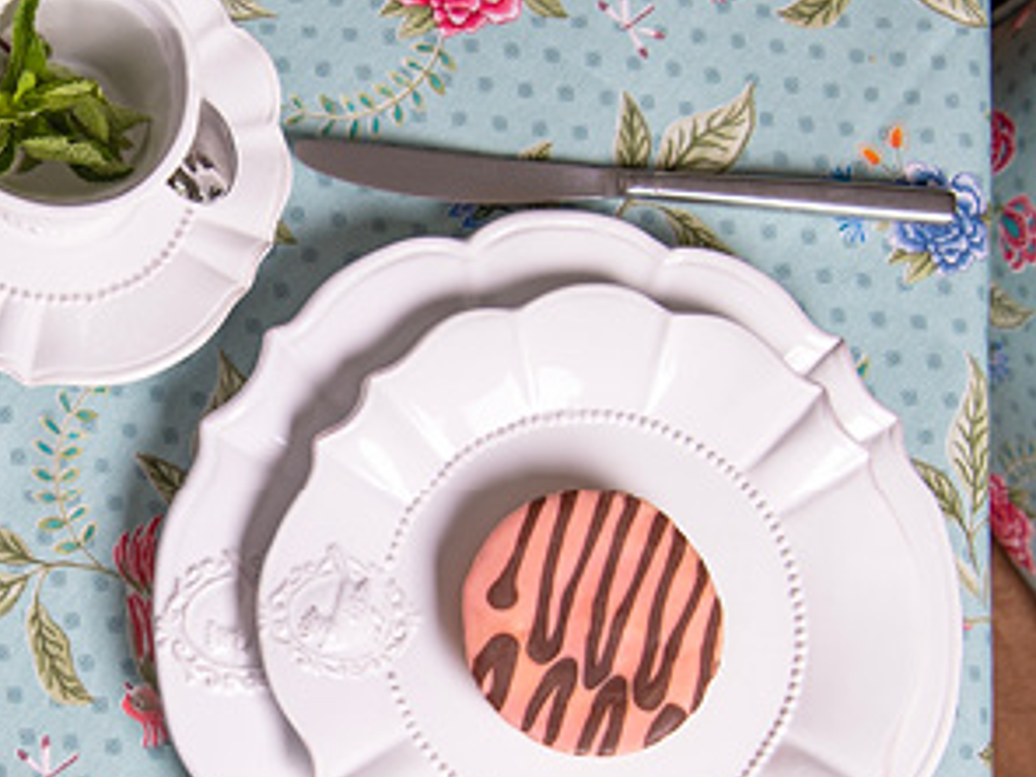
Measured end to end, the silver knife is approximately 234 millimeters.
